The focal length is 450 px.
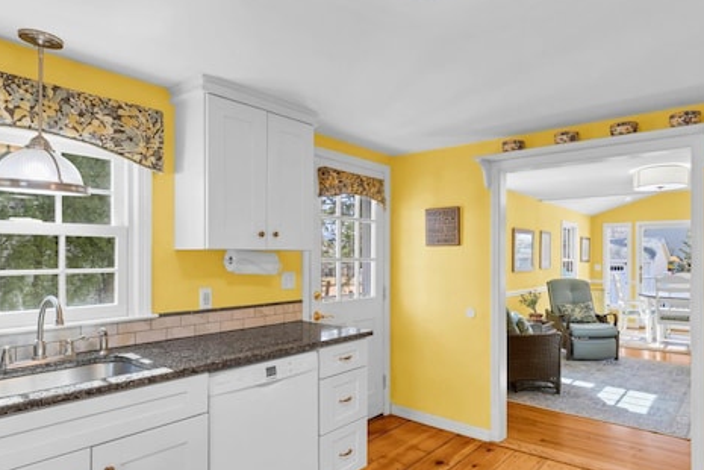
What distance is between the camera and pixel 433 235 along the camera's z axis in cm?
368

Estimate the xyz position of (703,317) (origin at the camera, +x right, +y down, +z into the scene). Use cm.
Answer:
(204, 48, 239)

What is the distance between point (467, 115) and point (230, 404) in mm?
2147

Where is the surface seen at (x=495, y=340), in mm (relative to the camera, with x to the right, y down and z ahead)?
(1105, 805, 3292)

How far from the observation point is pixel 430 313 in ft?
12.2

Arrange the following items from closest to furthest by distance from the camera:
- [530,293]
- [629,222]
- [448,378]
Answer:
1. [448,378]
2. [530,293]
3. [629,222]

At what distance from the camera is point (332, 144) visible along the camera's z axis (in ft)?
11.5

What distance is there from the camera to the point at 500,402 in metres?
3.27

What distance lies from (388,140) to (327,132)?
47 cm

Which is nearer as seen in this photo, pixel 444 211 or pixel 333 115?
pixel 333 115

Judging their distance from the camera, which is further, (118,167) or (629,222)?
(629,222)

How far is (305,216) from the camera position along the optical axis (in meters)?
2.86

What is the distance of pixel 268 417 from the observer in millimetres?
2238

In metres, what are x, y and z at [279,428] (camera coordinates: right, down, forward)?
(-0.36, 0.98, 2.28)

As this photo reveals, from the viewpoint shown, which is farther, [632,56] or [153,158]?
[153,158]

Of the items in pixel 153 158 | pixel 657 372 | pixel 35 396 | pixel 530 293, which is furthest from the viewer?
pixel 530 293

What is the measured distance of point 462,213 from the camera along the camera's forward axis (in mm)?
3535

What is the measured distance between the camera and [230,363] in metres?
2.10

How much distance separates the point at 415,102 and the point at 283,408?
184 cm

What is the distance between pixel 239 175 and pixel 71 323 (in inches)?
42.0

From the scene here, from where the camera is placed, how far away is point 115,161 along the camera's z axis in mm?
2527

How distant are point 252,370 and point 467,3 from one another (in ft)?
5.98

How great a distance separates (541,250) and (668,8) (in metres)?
5.77
